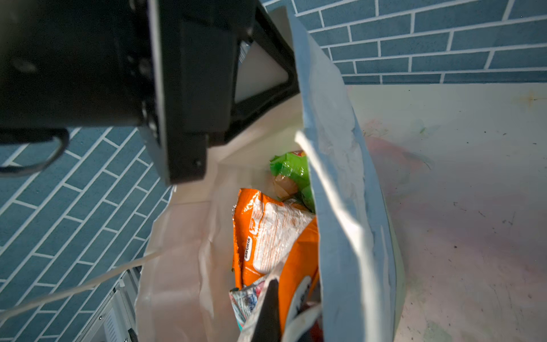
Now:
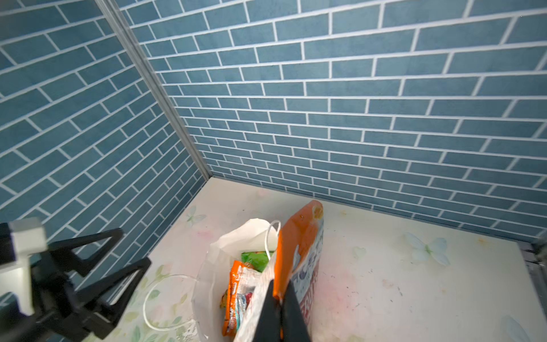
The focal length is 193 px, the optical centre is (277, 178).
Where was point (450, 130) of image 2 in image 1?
out of view
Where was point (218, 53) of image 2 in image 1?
out of view
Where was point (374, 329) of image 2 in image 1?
out of view
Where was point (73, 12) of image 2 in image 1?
out of view
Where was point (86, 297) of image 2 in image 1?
moved
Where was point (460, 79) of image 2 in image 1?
out of view
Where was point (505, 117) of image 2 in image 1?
out of view
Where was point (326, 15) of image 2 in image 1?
out of view
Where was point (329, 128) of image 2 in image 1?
out of view
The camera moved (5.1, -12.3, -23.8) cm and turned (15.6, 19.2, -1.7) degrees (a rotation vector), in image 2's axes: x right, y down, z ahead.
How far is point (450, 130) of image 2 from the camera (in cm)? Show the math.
In image 1: out of view, so can't triangulate
Depth by eye ≈ 43.1 cm
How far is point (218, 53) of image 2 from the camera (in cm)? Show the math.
In image 1: out of view, so can't triangulate
Depth by eye ≈ 53.5 cm
